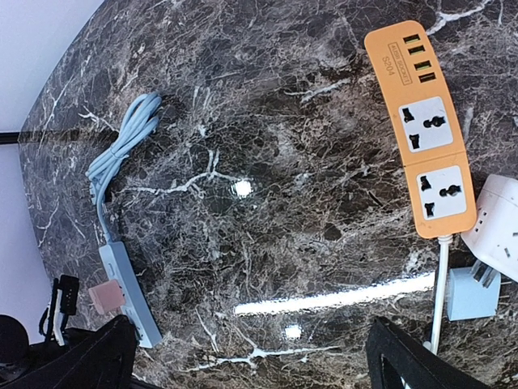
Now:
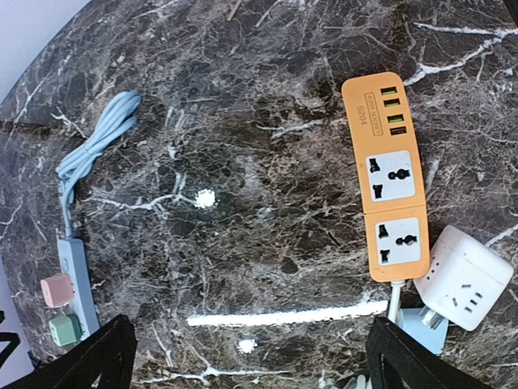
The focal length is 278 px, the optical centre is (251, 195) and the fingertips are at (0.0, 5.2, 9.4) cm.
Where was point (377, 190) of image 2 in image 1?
[414, 141]
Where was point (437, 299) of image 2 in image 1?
[489, 251]
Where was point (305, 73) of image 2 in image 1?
[326, 35]
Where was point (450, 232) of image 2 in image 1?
[494, 180]
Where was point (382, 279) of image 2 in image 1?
[429, 236]
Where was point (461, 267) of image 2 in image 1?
[510, 213]
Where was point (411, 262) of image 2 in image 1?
[457, 215]
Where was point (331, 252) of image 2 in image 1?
[374, 213]
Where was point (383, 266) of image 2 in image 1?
[429, 220]
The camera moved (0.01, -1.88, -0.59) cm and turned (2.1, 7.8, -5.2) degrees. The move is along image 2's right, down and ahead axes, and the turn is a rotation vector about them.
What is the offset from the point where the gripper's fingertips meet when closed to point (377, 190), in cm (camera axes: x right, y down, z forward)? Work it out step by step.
Match in image 1: (414, 141)
Lens distortion: too large to triangulate
Estimated depth ≈ 19.0 cm
Right of the camera ≈ 9.3 cm
Down from the camera ≈ -0.3 cm
Offset = (right, down, depth) - fingertips = (9.3, -0.3, 19.0) - (0.0, 5.2, 9.4) = (9.3, -5.5, 9.6) cm
Between the fingers? no
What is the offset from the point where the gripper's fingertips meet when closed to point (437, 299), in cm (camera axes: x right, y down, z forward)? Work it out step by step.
Match in image 1: (489, 251)
Lens distortion: too large to triangulate
Estimated depth ≈ 15.4 cm
Right of the camera ≈ 13.0 cm
Down from the camera ≈ 7.3 cm
Offset = (right, down, depth) - fingertips = (13.0, 7.3, 15.4) - (0.0, 5.2, 9.4) = (13.0, 2.1, 6.0) cm
Between the fingers? no
